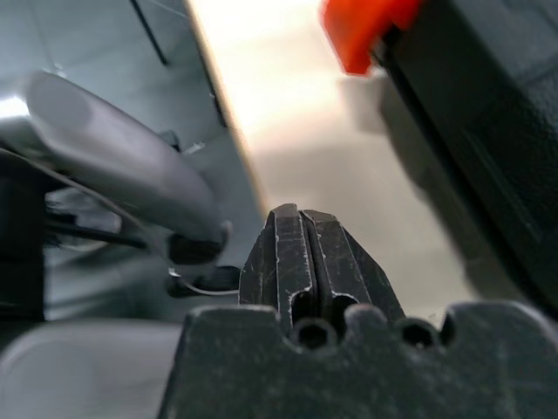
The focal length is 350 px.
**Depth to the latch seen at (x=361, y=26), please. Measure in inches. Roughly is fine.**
5 in

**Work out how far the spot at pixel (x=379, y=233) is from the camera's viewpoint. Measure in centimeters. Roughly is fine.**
15 cm

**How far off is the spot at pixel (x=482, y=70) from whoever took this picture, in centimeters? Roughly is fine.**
10 cm

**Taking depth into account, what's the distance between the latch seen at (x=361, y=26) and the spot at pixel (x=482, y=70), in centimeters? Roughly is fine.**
4 cm

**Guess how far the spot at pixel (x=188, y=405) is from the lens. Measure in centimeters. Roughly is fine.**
5 cm

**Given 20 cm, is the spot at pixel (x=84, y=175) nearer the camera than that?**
no

